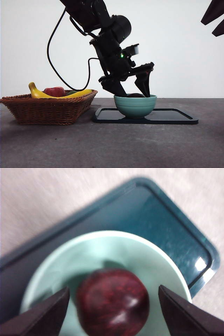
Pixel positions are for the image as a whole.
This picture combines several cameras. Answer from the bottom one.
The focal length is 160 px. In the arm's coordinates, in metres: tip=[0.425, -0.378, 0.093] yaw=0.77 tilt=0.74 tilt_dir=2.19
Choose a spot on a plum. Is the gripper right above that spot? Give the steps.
Plum: pixel (113, 302)
Going straight down, the gripper lands at: (115, 290)
Gap right in the picture: about -0.003 m
Gap up in the picture: about -0.009 m
Picture right, in the arm's axes = (cos(yaw), sin(yaw)) = (cos(0.77), sin(0.77)) = (0.718, 0.696)
Picture up, in the arm's axes = (-sin(yaw), cos(yaw)) = (-0.696, 0.718)
Move = gap right * picture right + gap up * picture up = -0.003 * (0.718, 0.696) + (-0.009) * (-0.696, 0.718) = (0.004, -0.009) m
Target = tip + move = (0.425, -0.378) + (0.004, -0.009) = (0.429, -0.387) m
Length of the move = sqrt(0.004^2 + (-0.009)^2) = 0.010 m
Lined up (within 0.02 m)? 0.010 < 0.02, so yes
